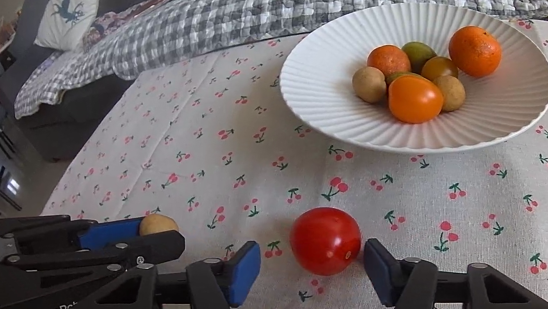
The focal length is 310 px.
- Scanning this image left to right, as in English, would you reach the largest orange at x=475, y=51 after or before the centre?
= after
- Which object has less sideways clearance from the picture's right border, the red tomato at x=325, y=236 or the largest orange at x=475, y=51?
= the largest orange
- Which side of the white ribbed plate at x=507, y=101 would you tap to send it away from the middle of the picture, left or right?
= left
